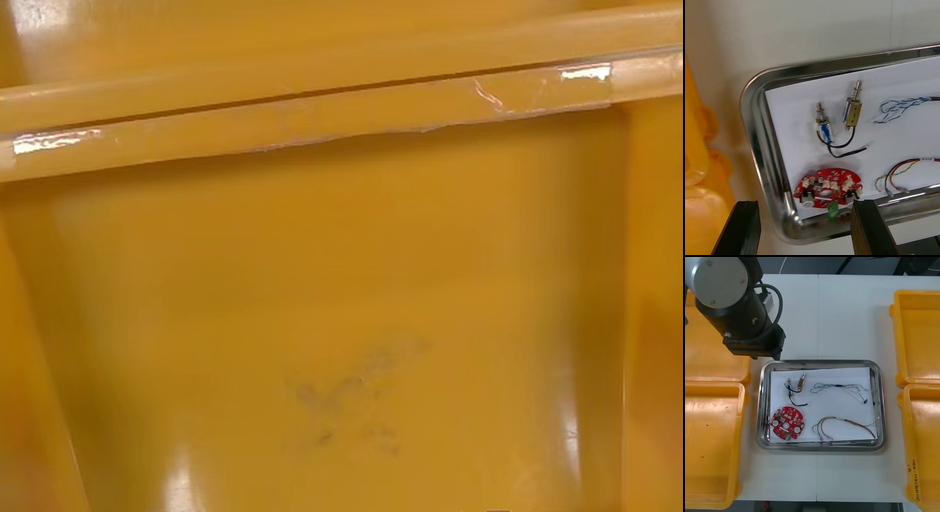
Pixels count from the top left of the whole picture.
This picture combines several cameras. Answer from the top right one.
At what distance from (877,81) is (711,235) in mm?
311

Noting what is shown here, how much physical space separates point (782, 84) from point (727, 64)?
5.8 centimetres

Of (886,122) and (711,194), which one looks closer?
(711,194)

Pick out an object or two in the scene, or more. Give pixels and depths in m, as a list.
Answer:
- board [827, 187]: 0.278 m

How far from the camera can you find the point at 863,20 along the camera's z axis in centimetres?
20.4

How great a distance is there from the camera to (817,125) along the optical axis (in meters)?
0.243

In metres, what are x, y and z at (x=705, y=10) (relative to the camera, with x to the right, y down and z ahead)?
(-0.097, -0.105, 0.175)

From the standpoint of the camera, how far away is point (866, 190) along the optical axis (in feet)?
1.060

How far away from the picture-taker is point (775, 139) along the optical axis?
0.814 feet

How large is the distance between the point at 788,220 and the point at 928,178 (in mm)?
222

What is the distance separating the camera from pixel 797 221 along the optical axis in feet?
1.050

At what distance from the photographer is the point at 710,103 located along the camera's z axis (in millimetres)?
217

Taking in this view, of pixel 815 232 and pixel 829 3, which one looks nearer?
pixel 829 3

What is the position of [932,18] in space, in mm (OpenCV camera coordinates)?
(130, -118, 216)

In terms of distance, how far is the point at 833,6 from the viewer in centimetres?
19.3

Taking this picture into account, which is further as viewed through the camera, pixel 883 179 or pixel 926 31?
pixel 883 179

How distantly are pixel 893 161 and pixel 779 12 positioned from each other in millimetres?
243

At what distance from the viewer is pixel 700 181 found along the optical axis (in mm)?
179
